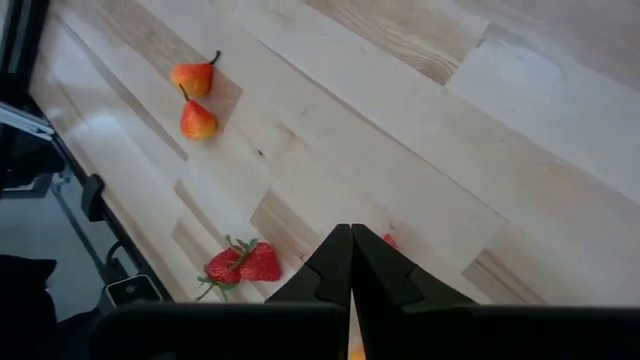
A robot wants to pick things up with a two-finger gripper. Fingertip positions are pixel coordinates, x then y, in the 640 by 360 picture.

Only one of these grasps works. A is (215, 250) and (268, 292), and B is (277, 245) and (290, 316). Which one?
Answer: A

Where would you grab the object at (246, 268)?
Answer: [[240, 226], [252, 291]]

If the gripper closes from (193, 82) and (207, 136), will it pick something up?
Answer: No

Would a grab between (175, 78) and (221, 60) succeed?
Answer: Yes

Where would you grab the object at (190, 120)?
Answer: [[199, 56], [205, 149]]

